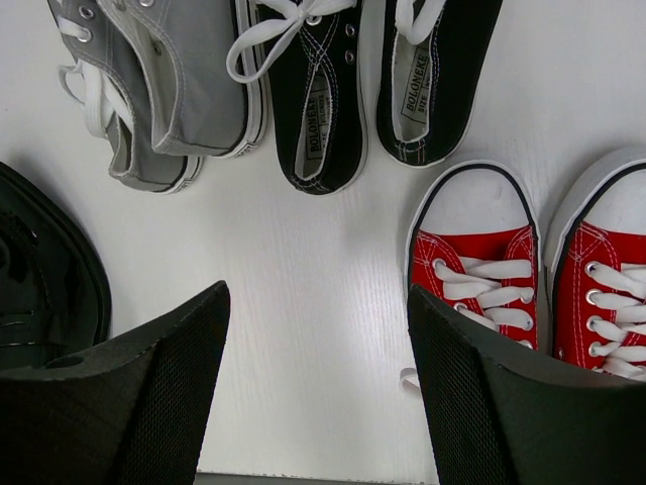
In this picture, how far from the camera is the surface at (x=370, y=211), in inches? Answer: 11.9
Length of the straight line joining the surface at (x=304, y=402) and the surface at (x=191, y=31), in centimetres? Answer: 29.2
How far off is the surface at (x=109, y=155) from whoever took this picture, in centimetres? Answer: 34.4
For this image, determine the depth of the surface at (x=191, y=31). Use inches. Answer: 9.9
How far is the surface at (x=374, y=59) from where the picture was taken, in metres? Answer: 0.280
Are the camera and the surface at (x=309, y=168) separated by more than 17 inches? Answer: no
